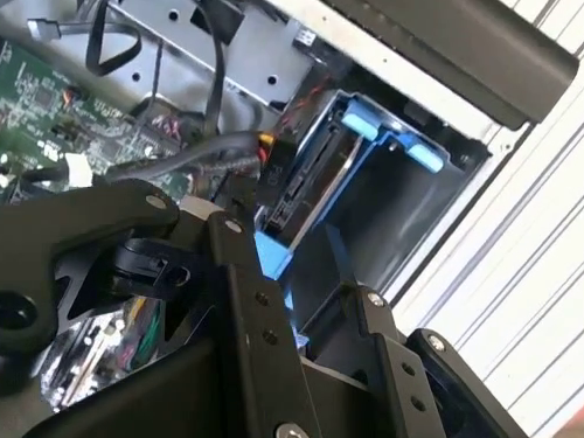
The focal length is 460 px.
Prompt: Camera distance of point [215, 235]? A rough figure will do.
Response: 4 inches

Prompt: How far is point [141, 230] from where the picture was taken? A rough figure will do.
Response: 4 inches

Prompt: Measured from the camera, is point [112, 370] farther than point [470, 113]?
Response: yep

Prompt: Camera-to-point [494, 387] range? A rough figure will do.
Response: 17 inches

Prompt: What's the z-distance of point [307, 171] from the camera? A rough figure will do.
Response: 8 inches

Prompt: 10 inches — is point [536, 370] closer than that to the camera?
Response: nope

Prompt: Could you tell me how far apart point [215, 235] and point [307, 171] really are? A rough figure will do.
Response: 4 inches

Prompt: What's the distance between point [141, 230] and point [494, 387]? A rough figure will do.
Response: 17 inches

